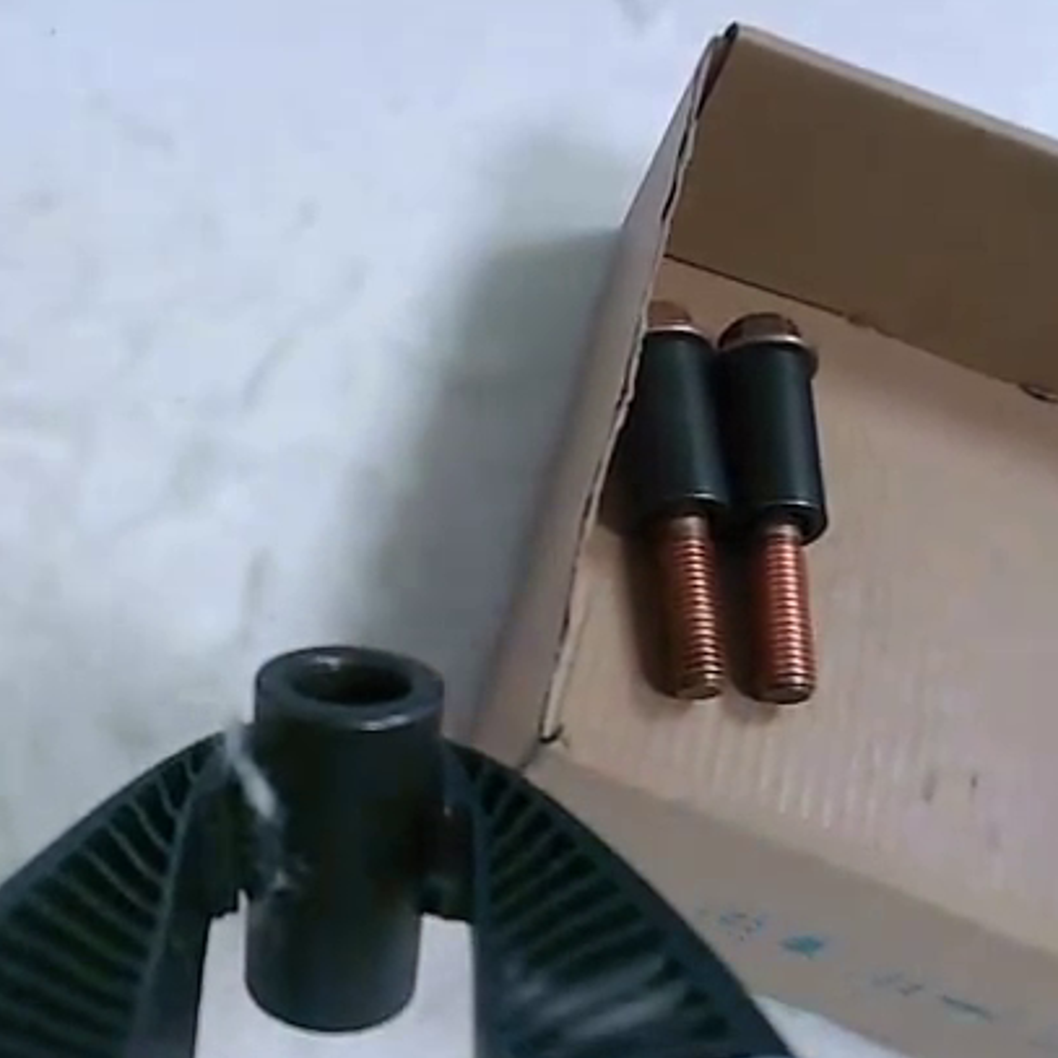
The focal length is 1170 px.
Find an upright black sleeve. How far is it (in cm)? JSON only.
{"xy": [341, 851], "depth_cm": 12.0}
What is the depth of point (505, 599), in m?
0.209
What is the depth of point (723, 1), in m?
0.301
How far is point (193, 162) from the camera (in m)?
0.242
